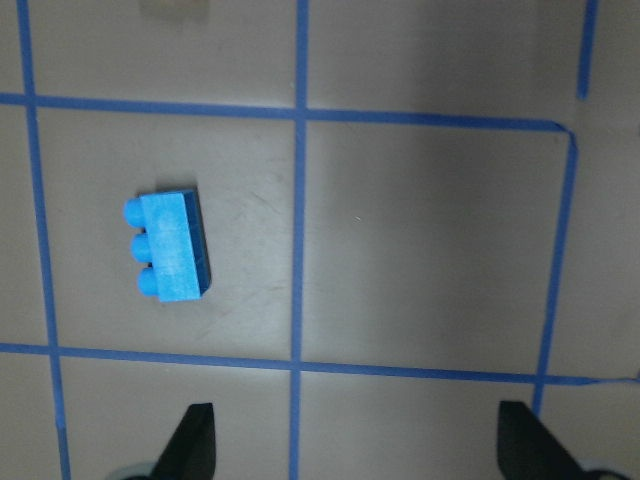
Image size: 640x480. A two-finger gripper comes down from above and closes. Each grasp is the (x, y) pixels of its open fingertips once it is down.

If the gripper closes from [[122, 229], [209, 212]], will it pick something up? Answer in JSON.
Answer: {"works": true}

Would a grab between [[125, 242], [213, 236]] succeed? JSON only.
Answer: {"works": true}

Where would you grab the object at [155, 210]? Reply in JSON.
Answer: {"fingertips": [[126, 248], [213, 240]]}

